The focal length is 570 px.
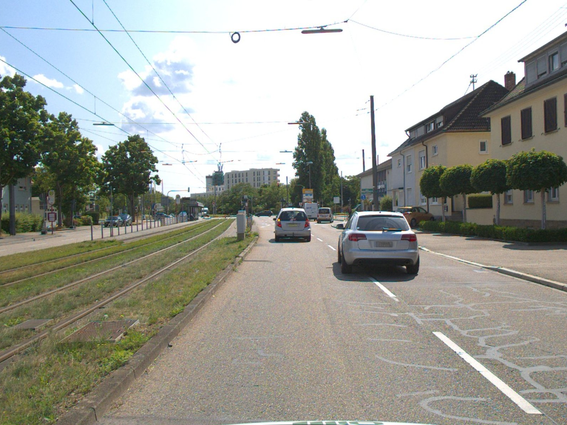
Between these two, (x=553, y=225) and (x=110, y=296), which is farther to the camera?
(x=553, y=225)

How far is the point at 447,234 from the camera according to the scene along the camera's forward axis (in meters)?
28.5

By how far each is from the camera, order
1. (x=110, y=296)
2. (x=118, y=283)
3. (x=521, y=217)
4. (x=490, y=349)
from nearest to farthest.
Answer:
1. (x=490, y=349)
2. (x=110, y=296)
3. (x=118, y=283)
4. (x=521, y=217)

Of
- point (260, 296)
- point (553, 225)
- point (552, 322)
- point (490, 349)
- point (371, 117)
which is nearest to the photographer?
point (490, 349)

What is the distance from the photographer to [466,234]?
27.4 m

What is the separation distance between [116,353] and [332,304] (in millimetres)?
4169

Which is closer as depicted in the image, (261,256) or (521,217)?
(261,256)

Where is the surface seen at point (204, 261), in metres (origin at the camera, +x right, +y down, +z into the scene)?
(-2.39, 1.40, 17.40)

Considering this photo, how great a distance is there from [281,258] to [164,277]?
16.5ft

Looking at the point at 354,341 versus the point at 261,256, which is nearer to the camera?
the point at 354,341

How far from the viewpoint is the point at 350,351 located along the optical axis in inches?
246

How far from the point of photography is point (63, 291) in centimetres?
1206

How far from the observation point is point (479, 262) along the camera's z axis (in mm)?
16099

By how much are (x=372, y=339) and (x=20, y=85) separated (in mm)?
43823

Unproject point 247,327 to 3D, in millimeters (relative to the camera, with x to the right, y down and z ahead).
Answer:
(-475, 1446, 7570)

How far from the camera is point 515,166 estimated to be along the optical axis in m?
22.6

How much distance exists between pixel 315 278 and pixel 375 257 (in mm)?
1415

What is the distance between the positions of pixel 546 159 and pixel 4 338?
66.3 ft

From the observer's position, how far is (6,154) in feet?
147

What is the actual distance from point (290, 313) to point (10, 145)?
39.4 meters

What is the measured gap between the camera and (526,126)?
28.5 m

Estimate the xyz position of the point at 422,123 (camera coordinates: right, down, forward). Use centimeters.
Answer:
(1256, -762, 5104)

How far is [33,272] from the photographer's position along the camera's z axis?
16188 mm
